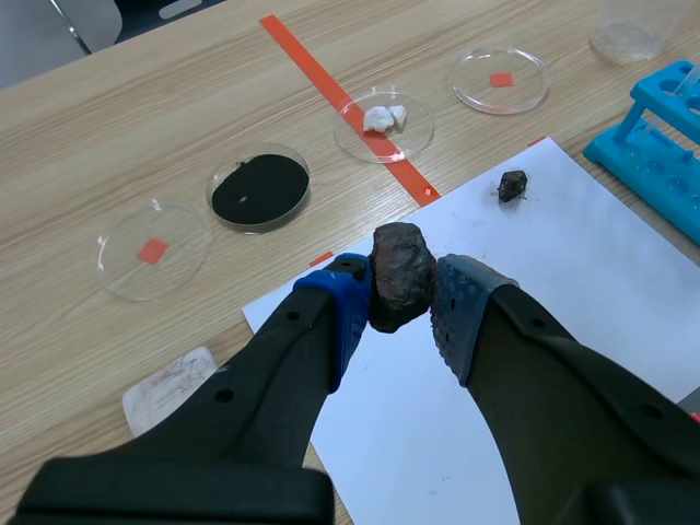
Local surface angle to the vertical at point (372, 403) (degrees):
89
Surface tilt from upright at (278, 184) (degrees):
87
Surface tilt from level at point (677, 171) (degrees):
1
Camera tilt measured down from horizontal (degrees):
60
